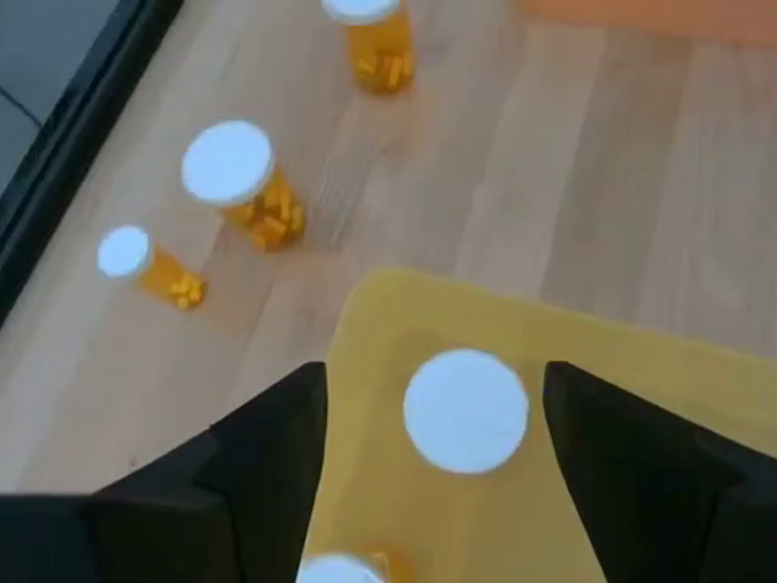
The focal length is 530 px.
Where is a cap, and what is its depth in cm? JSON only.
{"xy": [467, 410], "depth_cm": 18.8}
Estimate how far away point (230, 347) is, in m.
0.287
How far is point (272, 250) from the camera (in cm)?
30.0
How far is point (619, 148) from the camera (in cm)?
28.6
